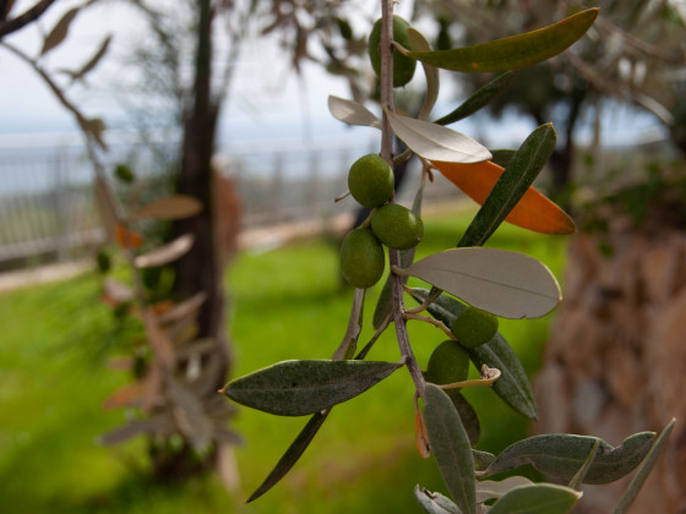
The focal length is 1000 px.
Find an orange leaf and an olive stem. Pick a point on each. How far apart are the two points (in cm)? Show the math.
Orange leaf: pixel (522, 211), depth ≈ 29.9 cm
Olive stem: pixel (430, 322), depth ≈ 28.2 cm
Offset across the image ≈ 4.3 cm
Depth offset = 29.9 − 28.2 = 1.7 cm
Total distance = √(offset across the image² + depth offset²) = √(4.3² + 1.7²) = 4.6 cm
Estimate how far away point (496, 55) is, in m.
0.282
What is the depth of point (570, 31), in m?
0.266
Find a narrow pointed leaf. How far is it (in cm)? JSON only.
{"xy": [512, 48], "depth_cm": 27.7}
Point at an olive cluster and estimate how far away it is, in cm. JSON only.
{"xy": [379, 225], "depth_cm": 27.9}
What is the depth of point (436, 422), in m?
0.244
